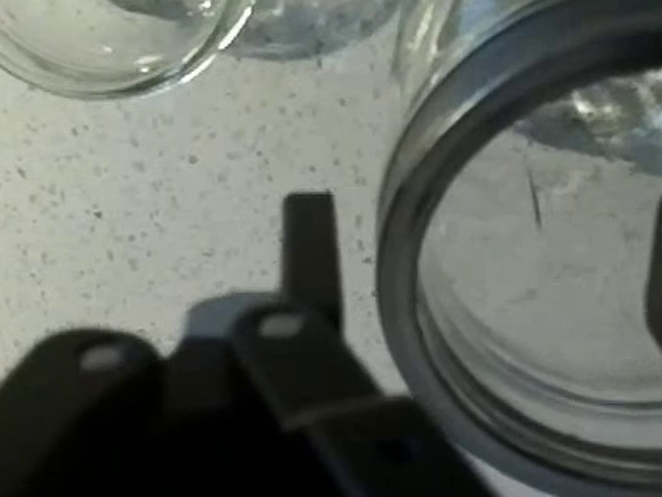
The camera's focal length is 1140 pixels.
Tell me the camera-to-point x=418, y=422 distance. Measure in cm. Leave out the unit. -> 10.3
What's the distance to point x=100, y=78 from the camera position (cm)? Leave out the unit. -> 28.4
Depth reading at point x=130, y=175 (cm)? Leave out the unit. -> 36.1
